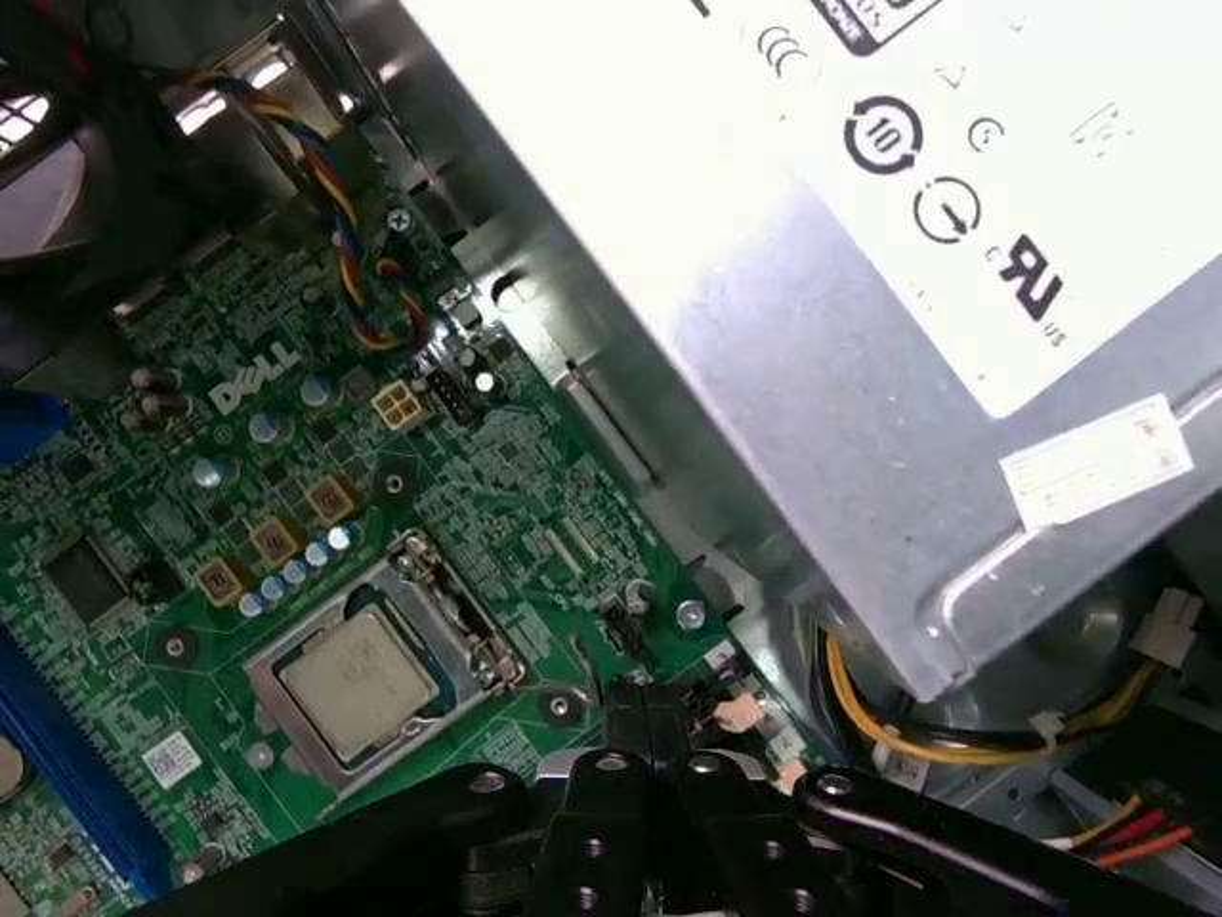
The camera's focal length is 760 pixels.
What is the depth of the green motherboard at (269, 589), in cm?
21.0
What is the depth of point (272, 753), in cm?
20.4
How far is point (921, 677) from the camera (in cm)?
6.4
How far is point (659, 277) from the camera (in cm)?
6.4
